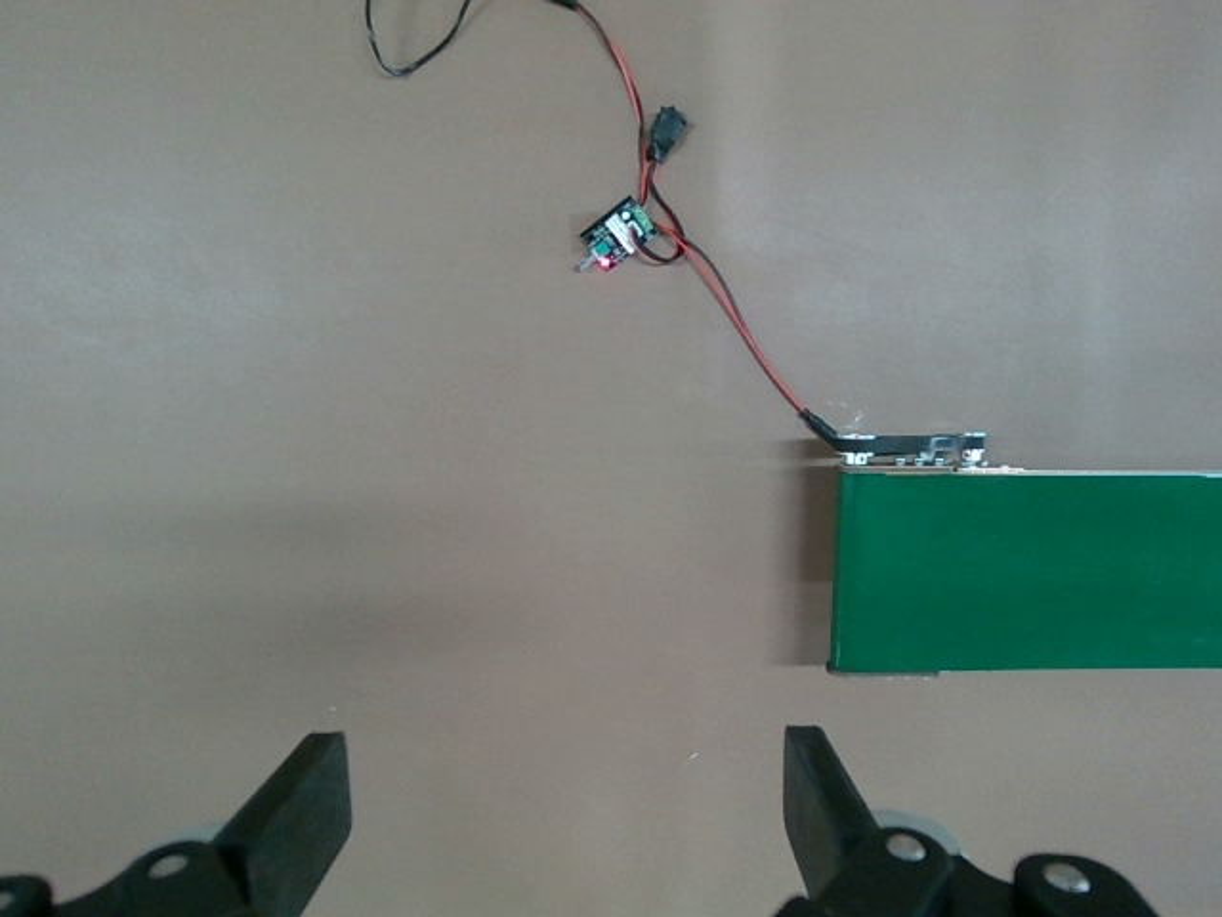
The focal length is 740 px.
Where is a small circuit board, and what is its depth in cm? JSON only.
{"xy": [617, 234], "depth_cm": 56.1}
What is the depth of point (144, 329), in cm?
57.0
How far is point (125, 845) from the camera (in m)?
0.621
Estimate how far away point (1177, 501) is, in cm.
54.0
